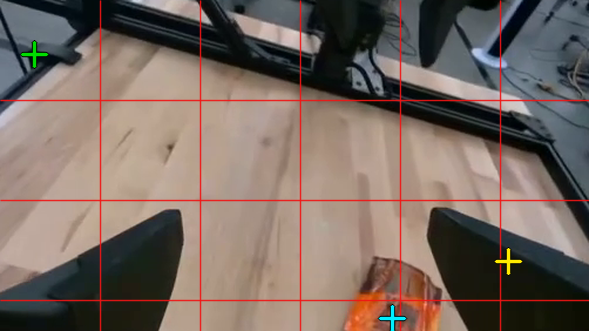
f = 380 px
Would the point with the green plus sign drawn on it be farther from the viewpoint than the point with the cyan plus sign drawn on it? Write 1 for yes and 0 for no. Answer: 1
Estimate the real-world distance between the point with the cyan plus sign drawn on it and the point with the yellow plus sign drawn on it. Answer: 28.2 cm
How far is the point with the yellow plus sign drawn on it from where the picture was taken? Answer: 8.0 cm
